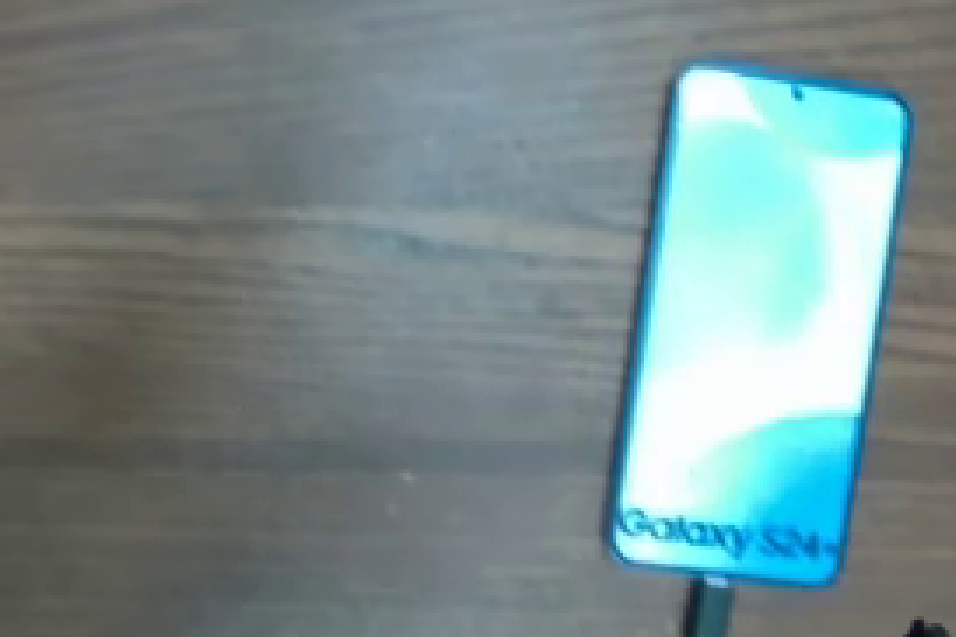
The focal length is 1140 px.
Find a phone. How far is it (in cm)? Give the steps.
Pixel: (789, 148)
Endpoints: (720, 574), (796, 79)
Size in pixels = sqrt((796 - 720)^2 + (574 - 79)^2) = 501 px
Actual size ≈ 15.7 cm
Depth = focal length * actual size / size in pixels = 1140 * 15.7 / 501 = 35.7 cm
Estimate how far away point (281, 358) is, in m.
0.357
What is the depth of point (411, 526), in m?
0.362
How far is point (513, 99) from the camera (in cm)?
35.7
